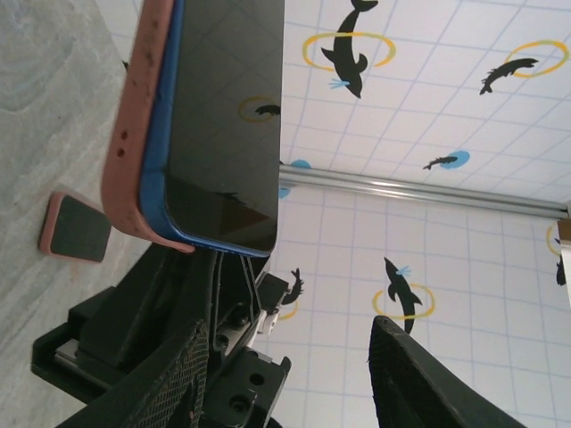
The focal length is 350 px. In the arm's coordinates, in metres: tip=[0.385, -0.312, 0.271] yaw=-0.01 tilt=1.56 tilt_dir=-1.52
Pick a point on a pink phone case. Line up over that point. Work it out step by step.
Pink phone case: pixel (135, 134)
Going straight down, the gripper lands: left of the image
Offset right in the image ≈ 0.046 m
Offset up in the image ≈ -0.014 m
Image right, in the arm's axes = (cos(yaw), sin(yaw)) = (cos(-0.01), sin(-0.01)) = (1.000, -0.010)
Image up, in the arm's axes = (-sin(yaw), cos(yaw)) = (0.010, 1.000)
Move = offset right × image right + offset up × image up = 0.046 × (1.000, -0.010) + (-0.014) × (0.010, 1.000) = (0.046, -0.014) m
Goal = tip + move = (0.385, -0.312) + (0.046, -0.014) = (0.431, -0.326) m
Distance to move = √(0.046² + (-0.014)²) = 0.048 m
Lined up already (within 0.02 m)? 0.048 ≥ 0.02, so no
